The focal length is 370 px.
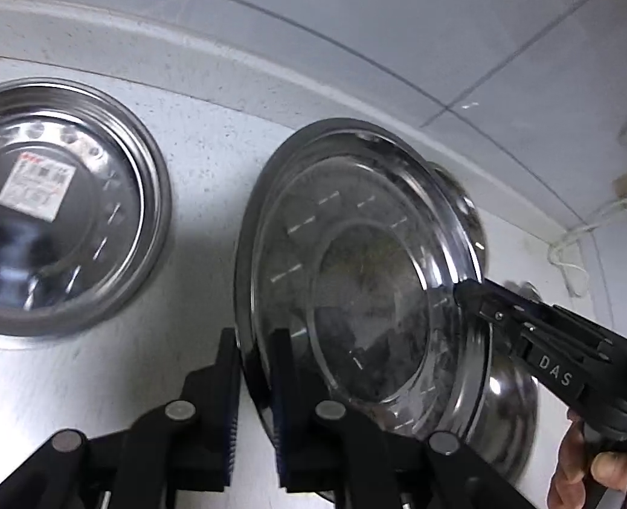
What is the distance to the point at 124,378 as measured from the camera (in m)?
0.171

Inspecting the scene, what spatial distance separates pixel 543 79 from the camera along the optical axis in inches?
10.66

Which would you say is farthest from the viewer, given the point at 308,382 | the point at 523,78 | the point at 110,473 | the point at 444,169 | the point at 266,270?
the point at 444,169

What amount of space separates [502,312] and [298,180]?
0.130 metres

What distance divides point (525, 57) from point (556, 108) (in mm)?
95

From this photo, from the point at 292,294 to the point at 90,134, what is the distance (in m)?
0.170

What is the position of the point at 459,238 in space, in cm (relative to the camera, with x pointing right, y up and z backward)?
(9.2, 0.9, -21.8)

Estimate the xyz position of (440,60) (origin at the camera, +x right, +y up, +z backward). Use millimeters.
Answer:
(109, 155, -257)

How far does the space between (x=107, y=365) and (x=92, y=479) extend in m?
0.128

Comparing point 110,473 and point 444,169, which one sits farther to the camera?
point 444,169

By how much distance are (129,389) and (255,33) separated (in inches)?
9.62

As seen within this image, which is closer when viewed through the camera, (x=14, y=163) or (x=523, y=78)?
(x=14, y=163)

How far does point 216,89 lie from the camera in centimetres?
25.7

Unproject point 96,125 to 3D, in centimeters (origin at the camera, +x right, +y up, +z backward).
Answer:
(-14.0, 8.5, -19.9)

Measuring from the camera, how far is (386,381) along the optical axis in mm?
179

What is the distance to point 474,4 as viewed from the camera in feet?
0.677

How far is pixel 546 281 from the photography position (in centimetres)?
58.0

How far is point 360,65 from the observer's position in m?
0.259

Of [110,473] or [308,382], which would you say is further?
[308,382]

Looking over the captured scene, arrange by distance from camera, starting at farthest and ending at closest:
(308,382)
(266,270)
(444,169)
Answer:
(444,169)
(266,270)
(308,382)

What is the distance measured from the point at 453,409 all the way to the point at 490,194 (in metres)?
0.332

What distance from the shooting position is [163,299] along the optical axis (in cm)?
20.0

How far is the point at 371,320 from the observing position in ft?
0.596
